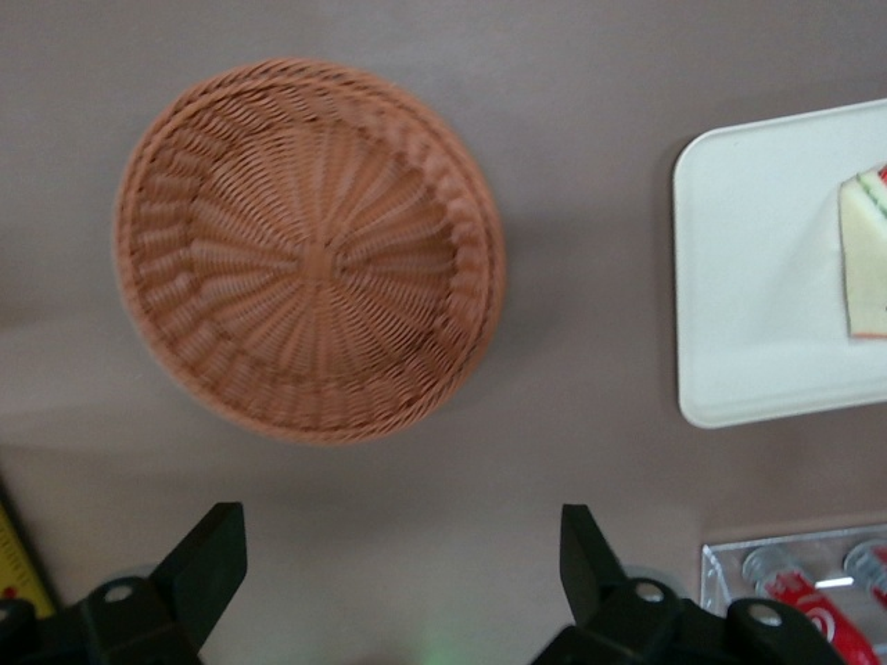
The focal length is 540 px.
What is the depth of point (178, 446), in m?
0.521
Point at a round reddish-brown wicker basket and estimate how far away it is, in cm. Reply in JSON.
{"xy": [309, 243], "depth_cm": 43.9}
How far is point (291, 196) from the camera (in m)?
0.426
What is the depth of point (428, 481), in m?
0.537
